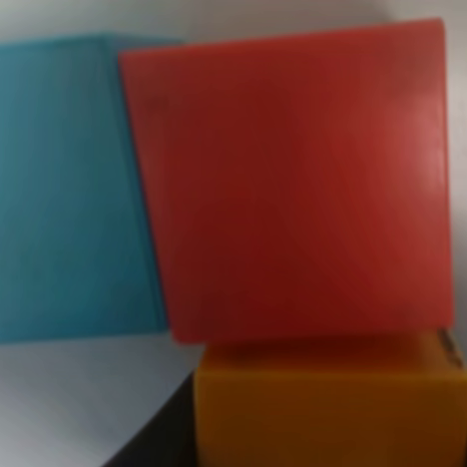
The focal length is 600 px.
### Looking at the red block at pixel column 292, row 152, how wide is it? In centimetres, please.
about 4.1 centimetres

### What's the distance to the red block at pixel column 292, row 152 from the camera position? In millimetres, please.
about 81 millimetres

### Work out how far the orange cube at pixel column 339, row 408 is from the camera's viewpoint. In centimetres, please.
about 9.1 centimetres

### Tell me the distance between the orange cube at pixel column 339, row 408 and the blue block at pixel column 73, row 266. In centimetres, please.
about 4.5 centimetres

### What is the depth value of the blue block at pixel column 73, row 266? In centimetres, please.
about 9.1 centimetres

